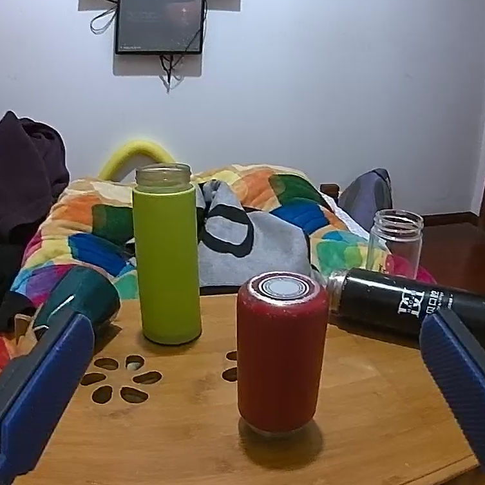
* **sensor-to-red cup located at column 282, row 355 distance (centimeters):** 24.0
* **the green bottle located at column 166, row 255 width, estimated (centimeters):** 6.2
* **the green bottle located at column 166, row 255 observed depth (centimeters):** 37.2
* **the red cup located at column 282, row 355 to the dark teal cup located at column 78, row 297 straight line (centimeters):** 23.3
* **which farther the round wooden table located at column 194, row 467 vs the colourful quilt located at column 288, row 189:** colourful quilt
